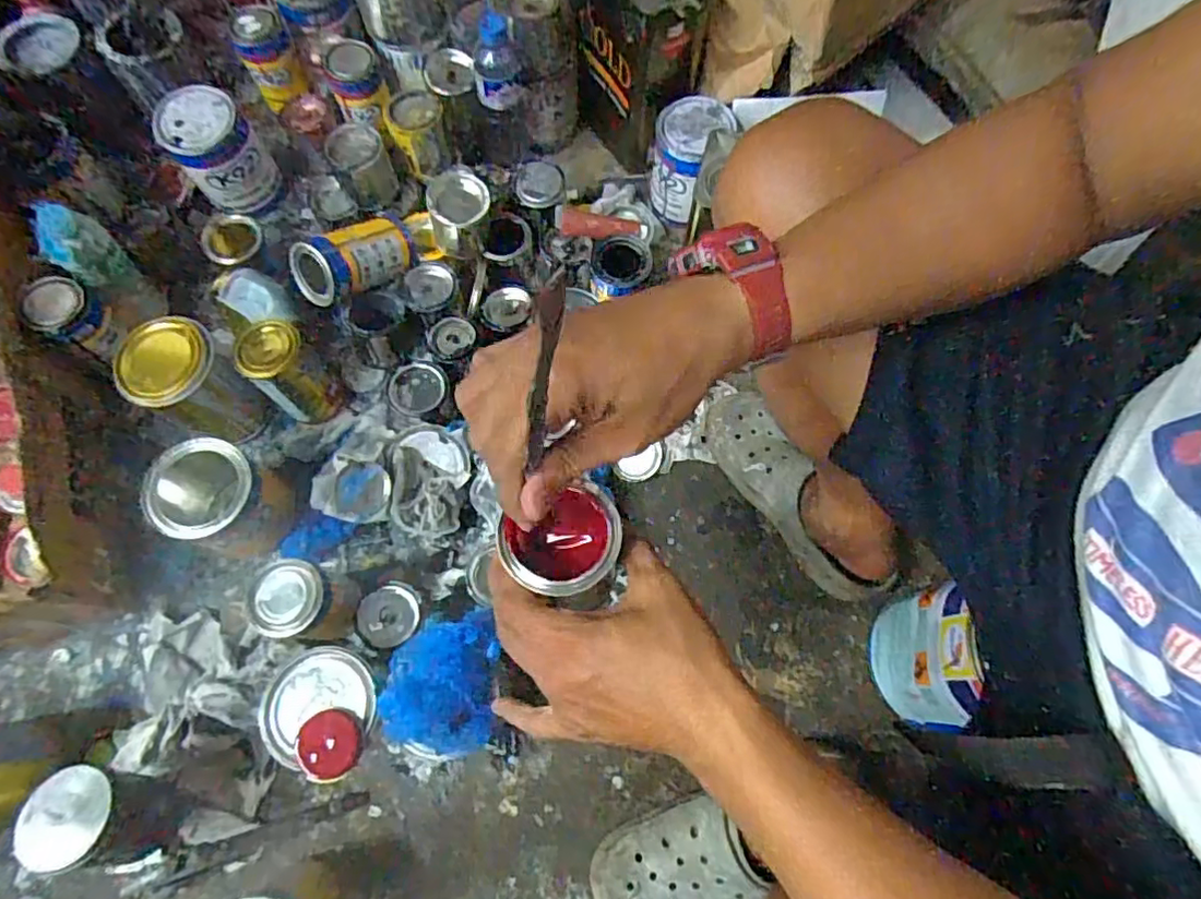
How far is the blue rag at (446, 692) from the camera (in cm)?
57.5
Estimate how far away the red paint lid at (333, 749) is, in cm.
57.5
